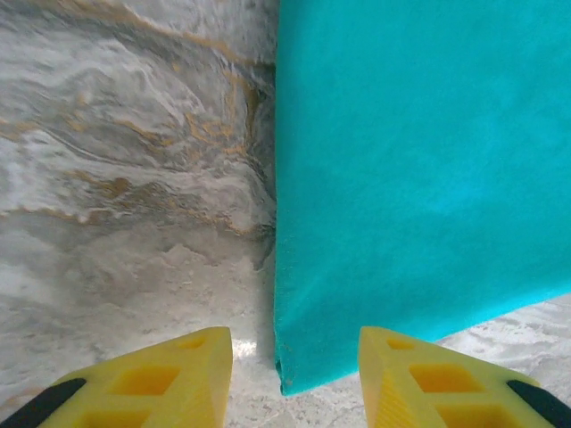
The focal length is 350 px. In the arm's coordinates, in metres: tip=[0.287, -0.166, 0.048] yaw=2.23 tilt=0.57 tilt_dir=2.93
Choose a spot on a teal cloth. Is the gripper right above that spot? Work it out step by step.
Teal cloth: at (423, 127)
Spot straight below the gripper: (253, 306)
Gap right in the image ≈ 0.069 m
Gap up in the image ≈ 0.064 m
Image right, in the arm's axes = (cos(yaw), sin(yaw)) = (cos(2.23), sin(2.23)) = (-0.612, 0.790)
Image up, in the arm's axes = (-sin(yaw), cos(yaw)) = (-0.790, -0.612)
Move = gap right * image right + gap up * image up = 0.069 * (-0.612, 0.790) + 0.064 * (-0.790, -0.612) = (-0.093, 0.015) m
Target = tip + move = (0.287, -0.166) + (-0.093, 0.015) = (0.194, -0.151) m
Length of the move = sqrt((-0.093)^2 + 0.015^2) = 0.094 m
Lined up (within 0.02 m)? 0.094 >= 0.02, so no
